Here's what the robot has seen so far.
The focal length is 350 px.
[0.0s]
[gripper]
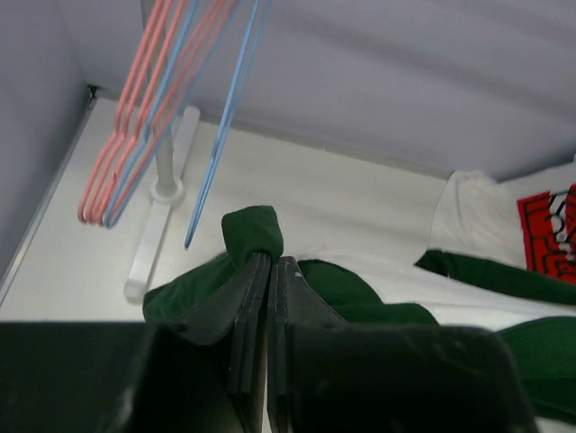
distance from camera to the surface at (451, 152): 76cm
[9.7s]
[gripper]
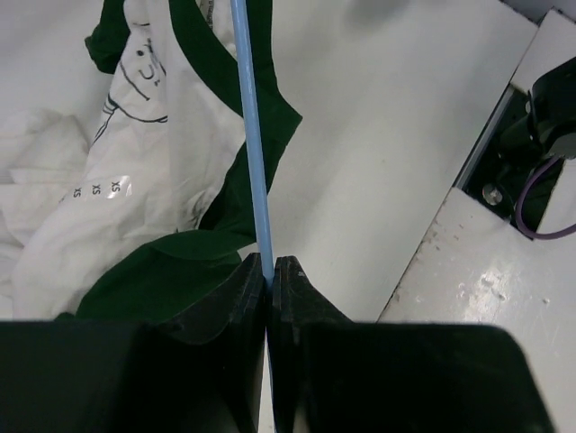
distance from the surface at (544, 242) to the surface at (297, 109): 37cm
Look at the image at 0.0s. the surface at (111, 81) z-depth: 69cm
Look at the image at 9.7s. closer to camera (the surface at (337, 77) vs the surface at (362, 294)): The surface at (362, 294)
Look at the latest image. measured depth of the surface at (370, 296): 41cm
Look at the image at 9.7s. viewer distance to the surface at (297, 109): 46cm
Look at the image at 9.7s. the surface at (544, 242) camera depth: 46cm
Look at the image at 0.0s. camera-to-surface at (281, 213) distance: 66cm
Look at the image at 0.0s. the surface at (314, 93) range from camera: 66cm
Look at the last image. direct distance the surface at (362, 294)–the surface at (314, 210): 11cm
